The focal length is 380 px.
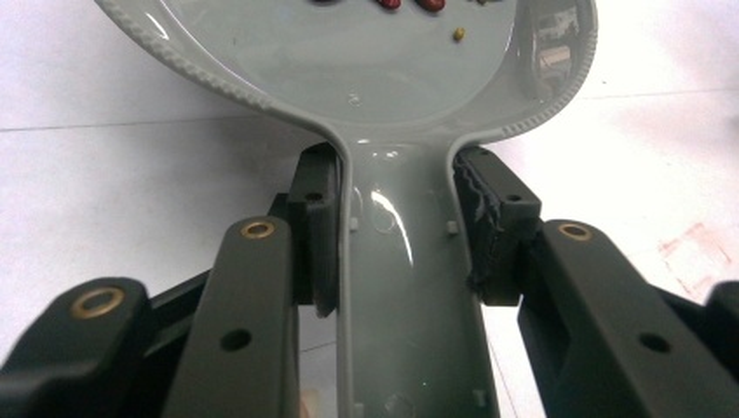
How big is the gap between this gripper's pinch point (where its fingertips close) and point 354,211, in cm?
1.8

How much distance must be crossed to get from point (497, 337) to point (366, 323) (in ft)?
0.284

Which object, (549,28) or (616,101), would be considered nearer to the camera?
(549,28)

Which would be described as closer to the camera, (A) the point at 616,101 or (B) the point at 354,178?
(B) the point at 354,178

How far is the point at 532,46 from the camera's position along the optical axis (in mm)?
133

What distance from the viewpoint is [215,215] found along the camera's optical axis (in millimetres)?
133

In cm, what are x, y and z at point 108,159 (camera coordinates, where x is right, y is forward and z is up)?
(-9.0, 13.0, 1.7)

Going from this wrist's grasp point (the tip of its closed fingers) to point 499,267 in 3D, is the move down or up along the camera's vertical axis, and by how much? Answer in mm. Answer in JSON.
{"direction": "down", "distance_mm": 17}

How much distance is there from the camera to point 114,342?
50mm

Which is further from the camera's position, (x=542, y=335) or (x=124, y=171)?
(x=124, y=171)

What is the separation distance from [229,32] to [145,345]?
0.094 metres

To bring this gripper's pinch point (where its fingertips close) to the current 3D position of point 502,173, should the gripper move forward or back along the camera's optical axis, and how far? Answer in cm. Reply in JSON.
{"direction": "back", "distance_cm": 1.8}

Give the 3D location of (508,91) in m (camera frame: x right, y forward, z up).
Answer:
(0.046, 0.125, 0.039)

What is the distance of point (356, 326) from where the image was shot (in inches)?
3.10

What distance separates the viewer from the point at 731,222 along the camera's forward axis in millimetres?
212

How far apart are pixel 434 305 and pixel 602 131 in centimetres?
18.7

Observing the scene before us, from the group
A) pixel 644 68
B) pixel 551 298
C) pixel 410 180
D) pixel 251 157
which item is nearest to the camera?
pixel 551 298

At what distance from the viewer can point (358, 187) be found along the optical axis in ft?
0.316

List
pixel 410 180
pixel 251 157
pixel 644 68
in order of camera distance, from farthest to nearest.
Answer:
pixel 644 68, pixel 251 157, pixel 410 180

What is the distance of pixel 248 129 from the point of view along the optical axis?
0.493ft

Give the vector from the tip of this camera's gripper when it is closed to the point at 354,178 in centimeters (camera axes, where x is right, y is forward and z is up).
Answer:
(-0.9, -1.0, 0.3)

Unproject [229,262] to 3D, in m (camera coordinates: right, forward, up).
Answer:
(-0.025, 0.067, -0.009)

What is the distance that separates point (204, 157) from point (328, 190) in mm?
78

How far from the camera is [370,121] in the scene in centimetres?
12.1

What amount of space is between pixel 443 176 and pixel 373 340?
44 millimetres

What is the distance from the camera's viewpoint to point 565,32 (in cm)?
12.8

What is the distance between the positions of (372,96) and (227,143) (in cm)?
6.0
